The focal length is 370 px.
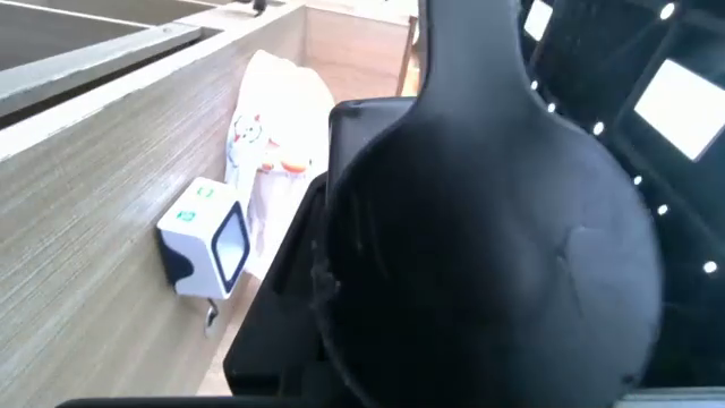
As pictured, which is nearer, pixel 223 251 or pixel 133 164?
pixel 133 164

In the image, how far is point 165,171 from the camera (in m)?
0.386

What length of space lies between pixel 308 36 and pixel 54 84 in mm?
637

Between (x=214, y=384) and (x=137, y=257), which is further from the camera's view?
(x=214, y=384)

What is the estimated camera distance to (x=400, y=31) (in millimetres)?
883

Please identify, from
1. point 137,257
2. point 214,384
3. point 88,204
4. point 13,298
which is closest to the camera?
point 13,298

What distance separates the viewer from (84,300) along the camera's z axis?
0.978 ft

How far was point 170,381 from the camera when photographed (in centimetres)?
49.7

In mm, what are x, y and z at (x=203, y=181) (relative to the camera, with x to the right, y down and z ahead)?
(-193, -24, 448)

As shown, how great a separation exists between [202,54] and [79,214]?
0.229 meters

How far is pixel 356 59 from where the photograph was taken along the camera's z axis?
92.6 centimetres

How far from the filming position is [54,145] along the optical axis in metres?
0.243

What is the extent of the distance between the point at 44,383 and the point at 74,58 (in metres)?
0.352

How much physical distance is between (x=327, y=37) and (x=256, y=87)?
17.96 inches

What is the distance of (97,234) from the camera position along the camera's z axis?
0.984ft

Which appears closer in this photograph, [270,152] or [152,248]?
[152,248]

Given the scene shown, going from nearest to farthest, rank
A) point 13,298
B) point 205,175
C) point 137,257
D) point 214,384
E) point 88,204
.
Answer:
point 13,298
point 88,204
point 137,257
point 205,175
point 214,384

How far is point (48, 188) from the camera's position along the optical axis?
0.245 metres

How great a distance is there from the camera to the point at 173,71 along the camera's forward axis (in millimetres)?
364

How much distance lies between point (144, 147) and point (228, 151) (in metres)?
0.193

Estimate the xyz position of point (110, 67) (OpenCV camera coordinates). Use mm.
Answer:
(-295, -157, 429)

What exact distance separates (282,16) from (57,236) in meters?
0.578

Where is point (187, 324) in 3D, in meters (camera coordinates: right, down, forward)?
(-0.246, 0.173, 0.517)
